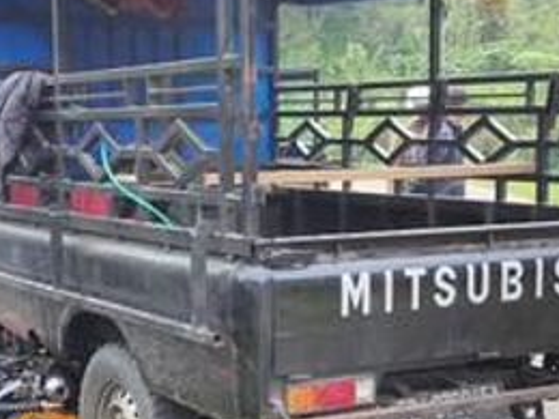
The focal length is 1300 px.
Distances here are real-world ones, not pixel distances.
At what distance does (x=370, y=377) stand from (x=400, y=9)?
104 feet

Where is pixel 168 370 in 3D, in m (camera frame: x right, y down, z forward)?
(-0.40, 0.58, 4.67)

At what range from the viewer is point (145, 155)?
4906 millimetres

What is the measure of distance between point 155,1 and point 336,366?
11.6 ft

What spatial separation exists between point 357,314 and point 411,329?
0.25m

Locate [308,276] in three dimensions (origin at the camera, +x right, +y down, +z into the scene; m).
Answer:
(0.09, 0.22, 4.25)

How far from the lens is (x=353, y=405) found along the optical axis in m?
4.41

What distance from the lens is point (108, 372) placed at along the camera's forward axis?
16.7ft

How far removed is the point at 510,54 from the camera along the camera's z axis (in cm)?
2875

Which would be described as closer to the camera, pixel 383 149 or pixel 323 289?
pixel 323 289

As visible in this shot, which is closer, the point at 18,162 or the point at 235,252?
the point at 235,252

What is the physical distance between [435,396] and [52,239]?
179 cm

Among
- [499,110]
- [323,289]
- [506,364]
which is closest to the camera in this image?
[323,289]

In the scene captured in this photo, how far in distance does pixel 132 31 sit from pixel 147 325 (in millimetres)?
3036

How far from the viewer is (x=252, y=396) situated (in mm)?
4254

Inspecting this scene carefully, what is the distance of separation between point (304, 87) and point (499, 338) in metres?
3.46

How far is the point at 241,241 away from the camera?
4257mm

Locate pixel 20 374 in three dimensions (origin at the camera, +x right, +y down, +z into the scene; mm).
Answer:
(-1180, 755, 5831)

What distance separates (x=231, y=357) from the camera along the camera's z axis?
4299 millimetres

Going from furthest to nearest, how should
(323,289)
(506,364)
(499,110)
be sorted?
(499,110)
(506,364)
(323,289)

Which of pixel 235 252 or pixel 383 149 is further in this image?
pixel 383 149

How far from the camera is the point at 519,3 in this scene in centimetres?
3577

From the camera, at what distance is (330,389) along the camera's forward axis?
4.34 m
